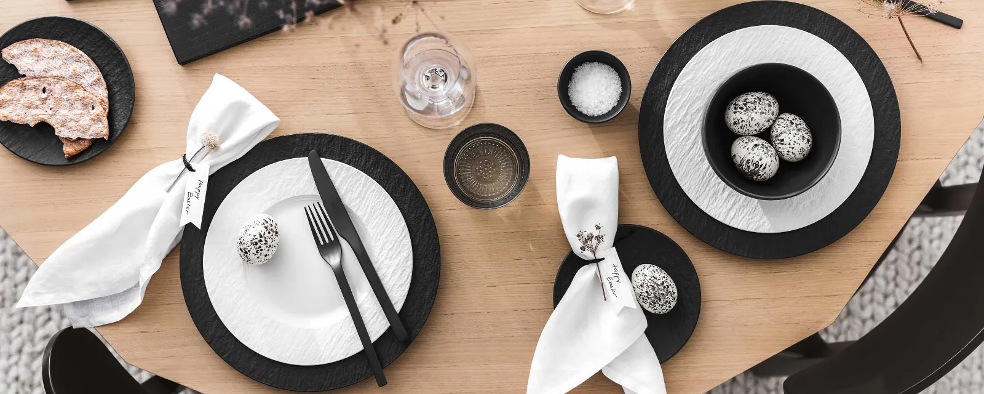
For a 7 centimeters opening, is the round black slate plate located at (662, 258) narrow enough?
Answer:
no
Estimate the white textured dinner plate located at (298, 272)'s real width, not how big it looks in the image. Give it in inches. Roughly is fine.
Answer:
roughly 9 inches
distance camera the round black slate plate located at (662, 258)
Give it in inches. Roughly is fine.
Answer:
Depth: 28 inches.
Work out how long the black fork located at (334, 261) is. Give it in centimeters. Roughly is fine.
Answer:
Estimated 21 centimeters.
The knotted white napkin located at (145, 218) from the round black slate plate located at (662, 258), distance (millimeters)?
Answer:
Somewhere around 564 millimeters.
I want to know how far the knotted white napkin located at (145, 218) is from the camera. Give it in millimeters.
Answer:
It's about 707 millimeters away.
